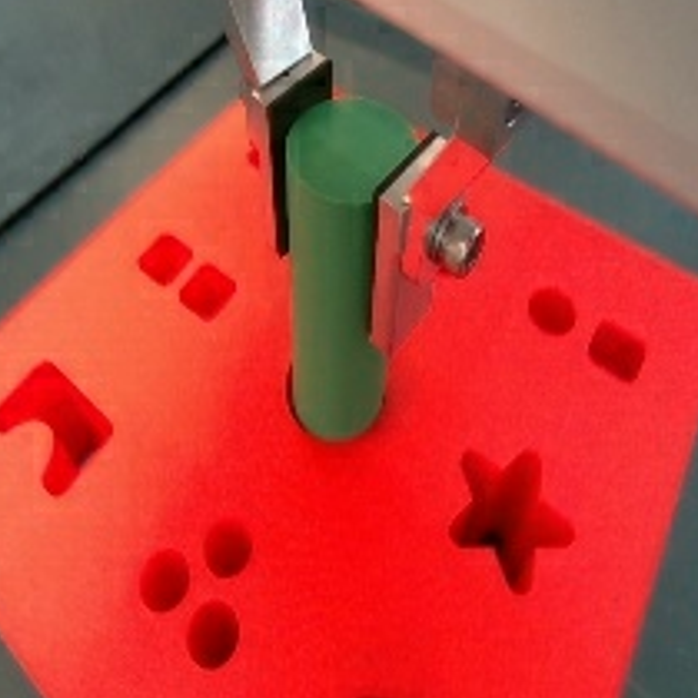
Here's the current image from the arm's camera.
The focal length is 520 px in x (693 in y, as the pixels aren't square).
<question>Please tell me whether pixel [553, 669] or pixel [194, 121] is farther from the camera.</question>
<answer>pixel [194, 121]</answer>
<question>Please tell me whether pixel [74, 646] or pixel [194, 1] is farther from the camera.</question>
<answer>pixel [194, 1]</answer>
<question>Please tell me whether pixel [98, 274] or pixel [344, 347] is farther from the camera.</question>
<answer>pixel [98, 274]</answer>
